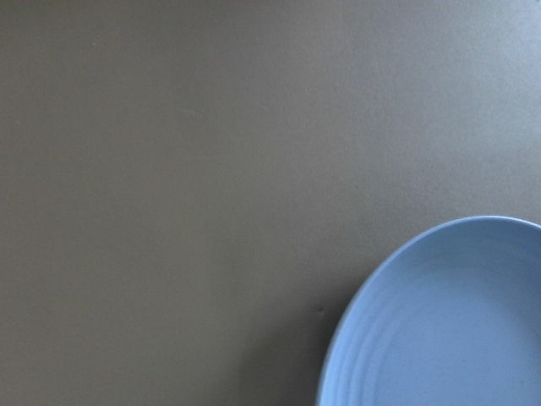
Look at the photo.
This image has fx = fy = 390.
Point (206, 306) is how far from the camera?
A: 20.7 centimeters
B: 10.4 centimeters
C: 14.7 centimeters
D: 7.4 centimeters
A: 20.7 centimeters
camera to point (238, 82) distance pls
A: 23.1 centimeters
B: 37.8 centimeters
C: 14.1 centimeters
A: 23.1 centimeters
Could you estimate how far point (112, 70) is from the camera?
A: 21.3 centimeters
B: 30.4 centimeters
A: 21.3 centimeters
Point (530, 97) or point (406, 324), farther from camera?
A: point (406, 324)
B: point (530, 97)
B: point (530, 97)
camera to point (321, 243) distance pls
A: 170.5 centimeters
B: 87.2 centimeters
C: 22.8 centimeters
D: 44.6 centimeters
C: 22.8 centimeters
From the camera's point of view, is point (432, 205) more than 40 centimeters away?
A: No
B: Yes
A: No
Roughly how far is point (206, 306) from point (530, 97) in the actual scene?
A: 27.2 centimeters
B: 13.7 centimeters
C: 38.3 centimeters
D: 19.3 centimeters
A: 27.2 centimeters
